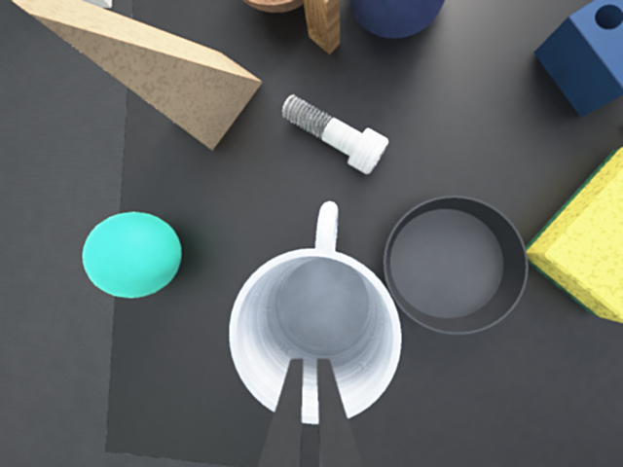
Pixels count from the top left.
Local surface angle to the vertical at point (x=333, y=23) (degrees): 0
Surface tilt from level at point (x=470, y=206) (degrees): 71
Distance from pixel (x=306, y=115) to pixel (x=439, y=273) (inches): 6.5
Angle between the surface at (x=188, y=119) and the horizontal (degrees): 90
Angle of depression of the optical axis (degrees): 83
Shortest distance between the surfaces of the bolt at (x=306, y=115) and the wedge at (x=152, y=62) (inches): 1.5
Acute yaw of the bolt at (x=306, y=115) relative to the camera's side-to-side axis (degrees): 32
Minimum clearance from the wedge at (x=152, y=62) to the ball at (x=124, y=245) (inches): 2.8
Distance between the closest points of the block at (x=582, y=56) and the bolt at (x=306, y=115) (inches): 5.6
